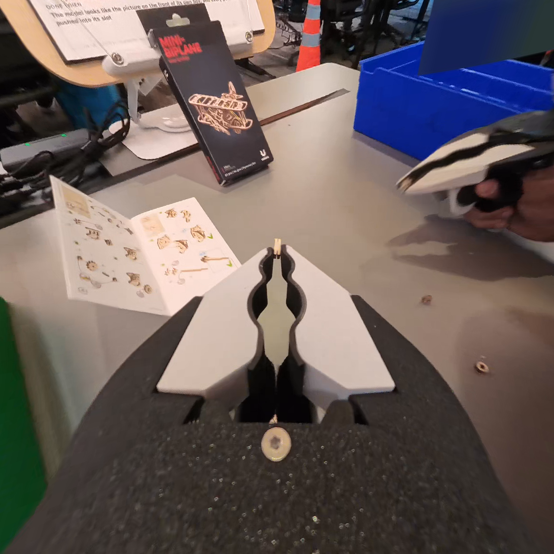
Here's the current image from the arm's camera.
closer to viewer point (506, 450) vs point (125, 8)	Point (506, 450)
range to point (156, 286)	0.261 meters
point (521, 340) depth	0.232 meters
closest to lens, point (267, 84) or point (150, 353)	Point (150, 353)
depth at point (178, 300)	0.253 meters
real distance point (178, 300) to point (156, 286)	0.031 meters
